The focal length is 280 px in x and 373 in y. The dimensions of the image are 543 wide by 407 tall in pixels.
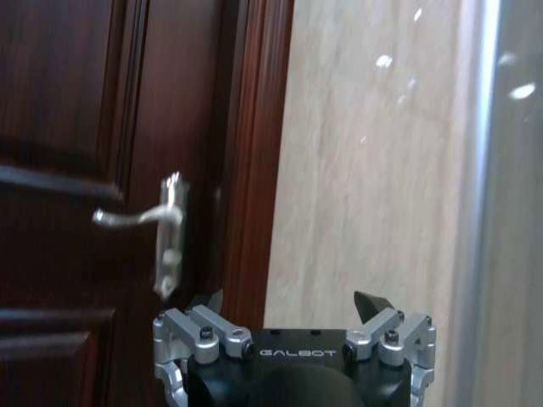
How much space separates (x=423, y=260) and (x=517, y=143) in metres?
0.274

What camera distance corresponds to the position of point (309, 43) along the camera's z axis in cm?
43.3

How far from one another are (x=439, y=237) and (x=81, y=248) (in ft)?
2.196

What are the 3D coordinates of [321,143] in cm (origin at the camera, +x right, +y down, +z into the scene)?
(7.5, -7.5, 44.9)

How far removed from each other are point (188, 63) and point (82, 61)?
0.462 ft

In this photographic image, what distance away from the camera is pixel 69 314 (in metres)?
0.377

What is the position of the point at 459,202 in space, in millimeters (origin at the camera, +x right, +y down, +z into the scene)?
(425, -5, 636)

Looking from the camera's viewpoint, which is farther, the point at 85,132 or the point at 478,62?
the point at 478,62

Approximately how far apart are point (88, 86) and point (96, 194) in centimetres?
11.2

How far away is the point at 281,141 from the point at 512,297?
548mm

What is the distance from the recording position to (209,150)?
43.5 cm

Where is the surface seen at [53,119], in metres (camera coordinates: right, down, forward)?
(-0.294, -0.085, 0.362)

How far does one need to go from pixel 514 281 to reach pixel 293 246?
486 millimetres

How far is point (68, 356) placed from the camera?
1.237 ft

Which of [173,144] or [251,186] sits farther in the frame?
[173,144]

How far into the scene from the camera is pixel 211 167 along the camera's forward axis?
421 mm

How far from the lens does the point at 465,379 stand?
0.600 m

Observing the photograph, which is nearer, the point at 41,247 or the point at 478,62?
the point at 41,247

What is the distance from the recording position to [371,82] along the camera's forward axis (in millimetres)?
497

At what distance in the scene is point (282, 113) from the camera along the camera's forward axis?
0.391 m

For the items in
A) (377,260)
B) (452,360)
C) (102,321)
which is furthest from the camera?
(452,360)

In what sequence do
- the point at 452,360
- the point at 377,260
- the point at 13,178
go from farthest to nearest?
the point at 452,360 → the point at 377,260 → the point at 13,178

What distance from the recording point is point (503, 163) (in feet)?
1.983
